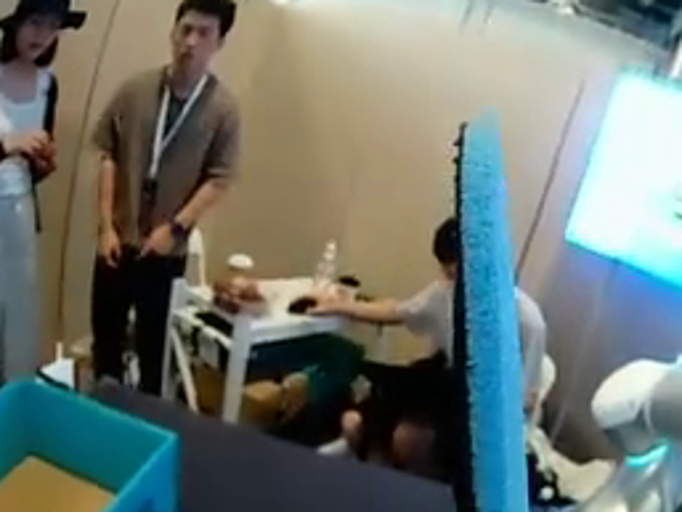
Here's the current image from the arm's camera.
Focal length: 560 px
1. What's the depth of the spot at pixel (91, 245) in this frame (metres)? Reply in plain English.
The depth is 2.39 m.
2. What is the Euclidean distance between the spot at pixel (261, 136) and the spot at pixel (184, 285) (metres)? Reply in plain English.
roughly 0.98 m
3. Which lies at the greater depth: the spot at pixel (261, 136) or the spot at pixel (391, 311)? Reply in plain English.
The spot at pixel (261, 136) lies farther out.
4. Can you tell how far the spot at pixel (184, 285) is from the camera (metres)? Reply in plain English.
Looks like 1.96 m.
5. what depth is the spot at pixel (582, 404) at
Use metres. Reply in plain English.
2.06 m.
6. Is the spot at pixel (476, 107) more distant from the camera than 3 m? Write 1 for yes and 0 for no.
0
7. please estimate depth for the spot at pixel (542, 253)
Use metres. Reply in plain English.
The camera is 2.18 m from the spot at pixel (542, 253).
